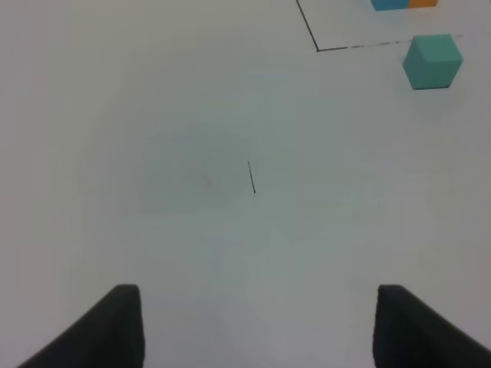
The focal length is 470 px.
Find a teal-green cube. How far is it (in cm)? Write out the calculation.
Location: (433, 60)
Edges: (403, 63), (462, 60)
Size in the image = sqrt((462 - 403)^2 + (63 - 60)^2) = 59 px
True size: about 5.7 cm
Depth = focal length * true size / size in the image = 470 * 5.7 / 59 = 45.4 cm
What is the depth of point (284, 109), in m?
0.449
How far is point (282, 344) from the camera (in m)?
0.328
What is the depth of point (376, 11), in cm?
53.3
